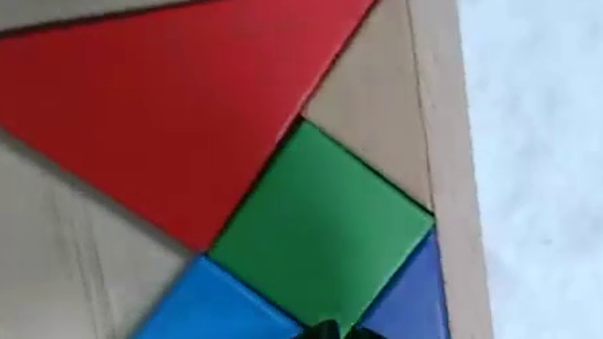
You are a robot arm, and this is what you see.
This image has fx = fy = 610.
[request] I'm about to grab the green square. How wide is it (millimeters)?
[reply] roughly 34 millimetres
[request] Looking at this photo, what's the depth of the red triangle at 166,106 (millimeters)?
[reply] About 120 millimetres.
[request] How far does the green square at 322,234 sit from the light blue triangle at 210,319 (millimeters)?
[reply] It's about 30 millimetres.
